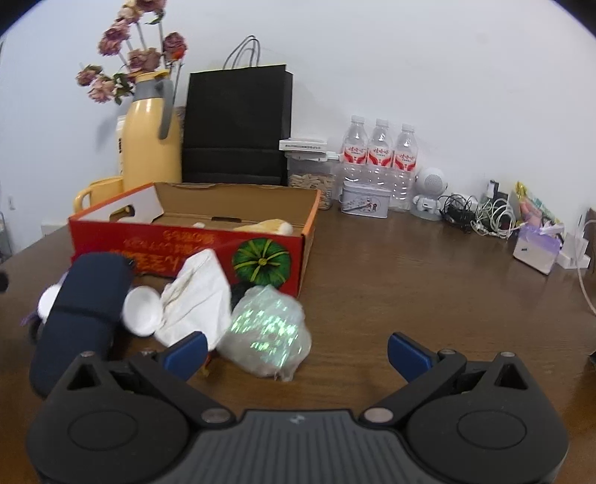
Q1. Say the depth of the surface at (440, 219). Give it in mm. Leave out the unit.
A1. 647

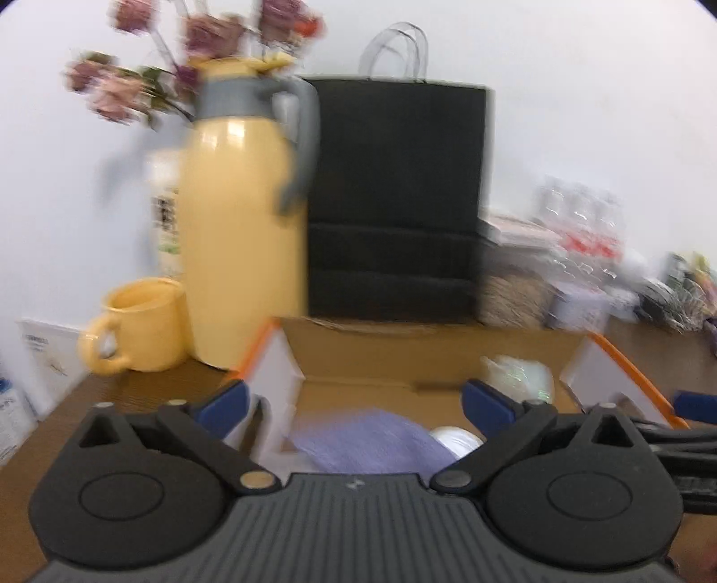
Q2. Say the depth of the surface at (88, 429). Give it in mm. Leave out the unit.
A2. 65

